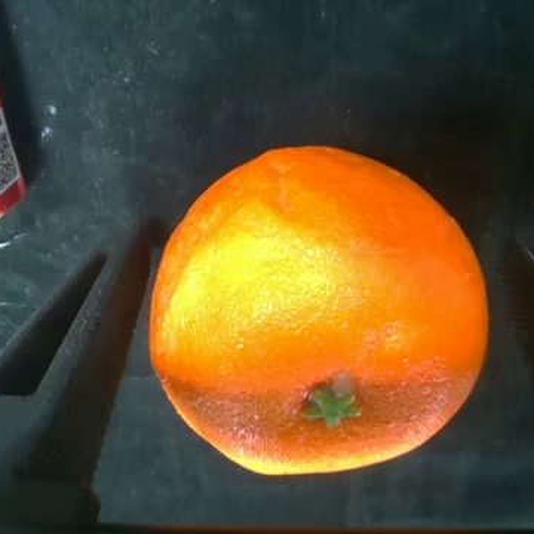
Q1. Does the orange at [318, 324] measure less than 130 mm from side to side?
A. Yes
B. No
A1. A. Yes

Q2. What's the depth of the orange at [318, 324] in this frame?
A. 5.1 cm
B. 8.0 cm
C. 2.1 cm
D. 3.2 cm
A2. B. 8.0 cm

